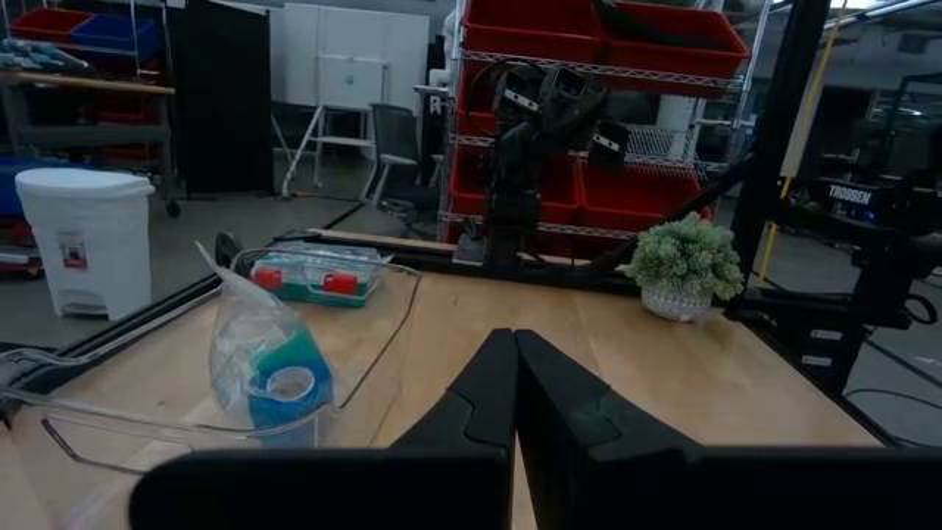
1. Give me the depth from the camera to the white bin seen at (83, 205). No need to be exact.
The white bin seen at (83, 205) sits about 193 centimetres away.
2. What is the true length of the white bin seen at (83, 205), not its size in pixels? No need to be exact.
That's around 65 centimetres.
